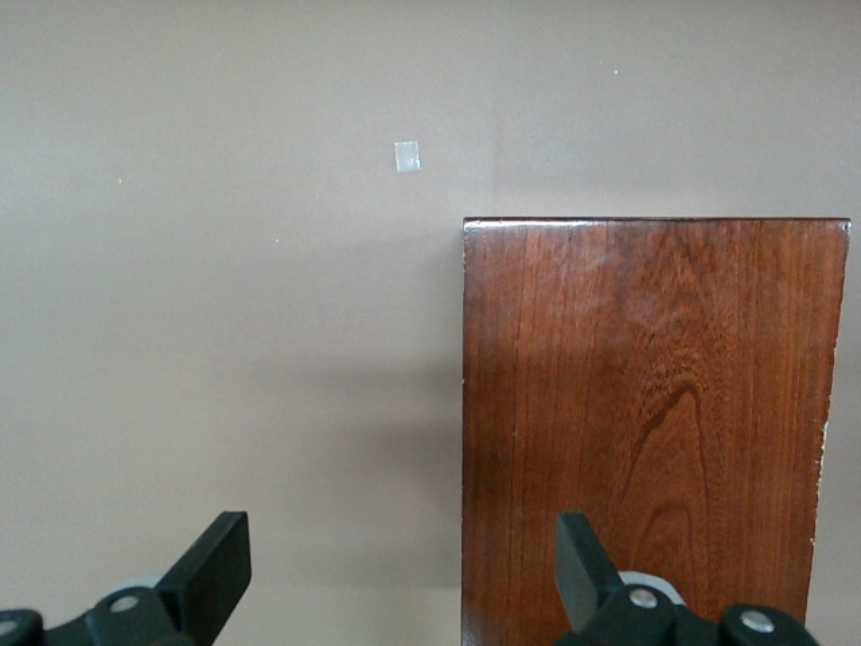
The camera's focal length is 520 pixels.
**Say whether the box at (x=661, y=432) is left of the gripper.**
no

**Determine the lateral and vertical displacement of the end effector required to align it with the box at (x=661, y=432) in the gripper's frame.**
0.170 metres to the right, then 0.029 metres down

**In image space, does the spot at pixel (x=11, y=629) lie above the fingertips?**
no

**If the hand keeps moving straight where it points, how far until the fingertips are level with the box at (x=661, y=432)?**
0.201 metres

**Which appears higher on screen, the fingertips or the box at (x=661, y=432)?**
the box at (x=661, y=432)

